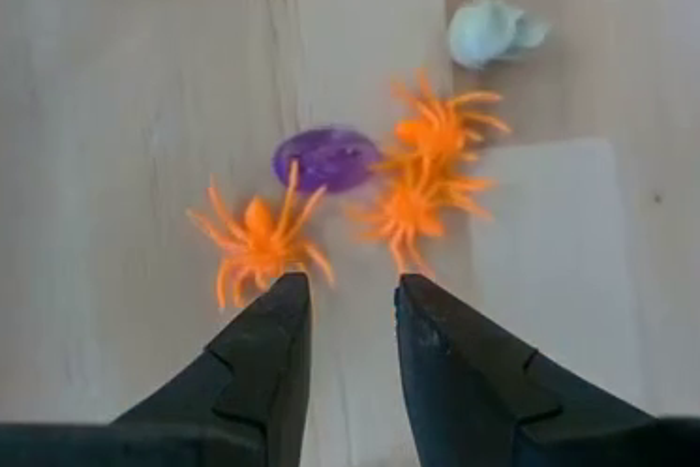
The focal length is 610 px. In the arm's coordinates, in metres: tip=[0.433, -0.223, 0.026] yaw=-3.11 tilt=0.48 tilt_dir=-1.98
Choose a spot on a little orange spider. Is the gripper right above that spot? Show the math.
Little orange spider: pixel (265, 248)
Going straight down, the gripper lands at: (321, 294)
Offset right in the picture ≈ -0.013 m
Offset up in the picture ≈ 0.010 m
Picture right, in the arm's axes = (cos(yaw), sin(yaw)) = (cos(-3.11), sin(-3.11)) = (-1.000, -0.032)
Picture up, in the arm's axes = (-sin(yaw), cos(yaw)) = (0.032, -1.000)
Move = offset right · picture right + offset up · picture up = -0.013 · (-1.000, -0.032) + 0.010 · (0.032, -1.000) = (0.013, -0.010) m
New position = tip + move = (0.433, -0.223) + (0.013, -0.010) = (0.446, -0.233) m
Length of the move = √(0.013² + (-0.010)²) = 0.016 m
Lined up (within 0.02 m)? 0.016 < 0.02, so yes
